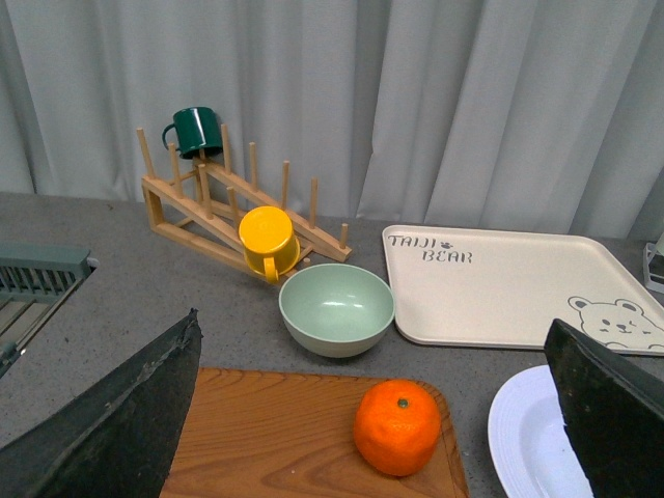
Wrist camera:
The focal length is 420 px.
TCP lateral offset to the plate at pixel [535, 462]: Right by 18.0 cm
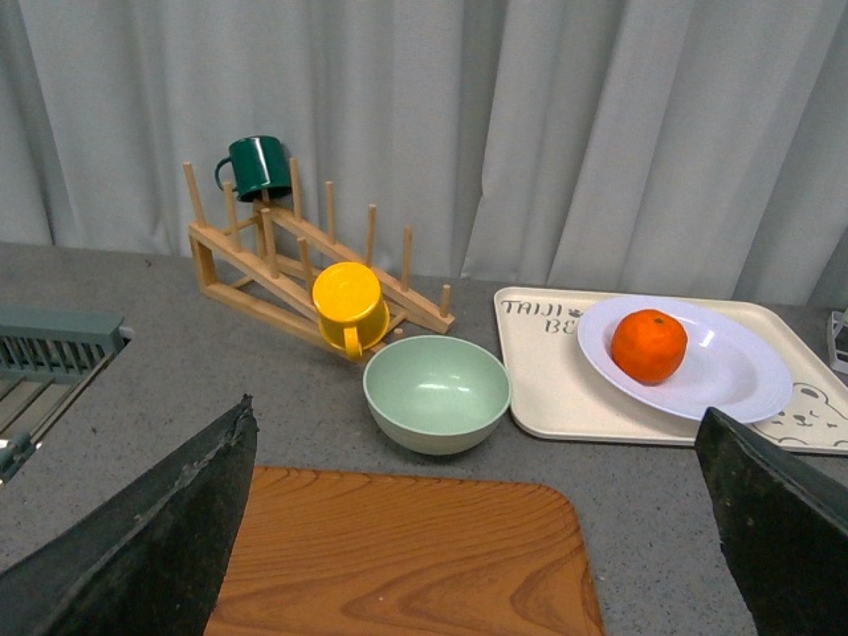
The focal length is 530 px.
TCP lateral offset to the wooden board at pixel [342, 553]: Left by 6.9 cm
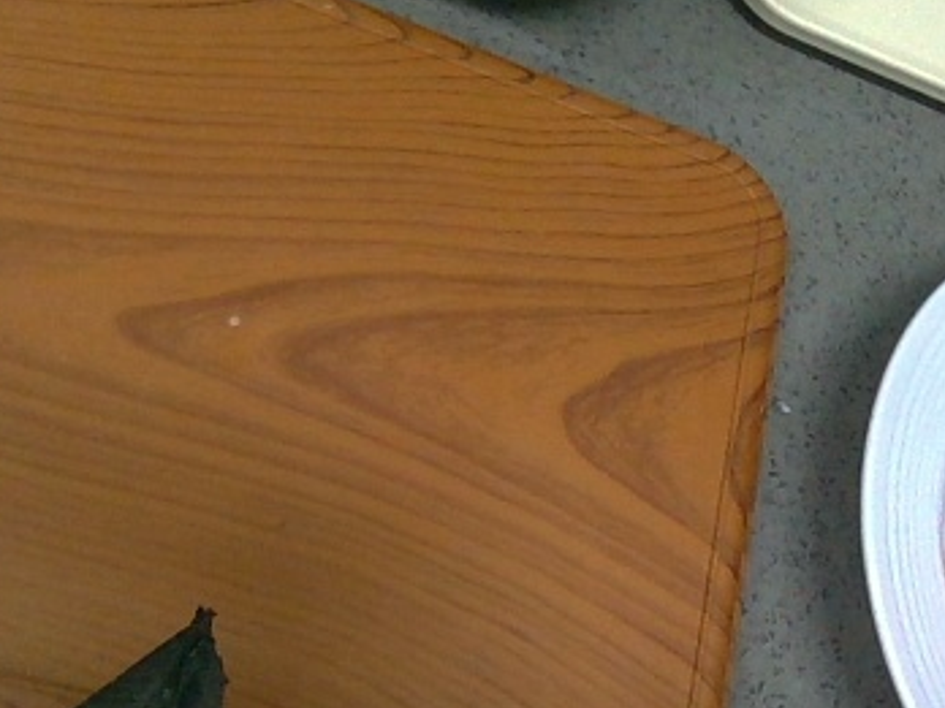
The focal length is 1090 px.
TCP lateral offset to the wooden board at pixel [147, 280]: Left by 11.4 cm
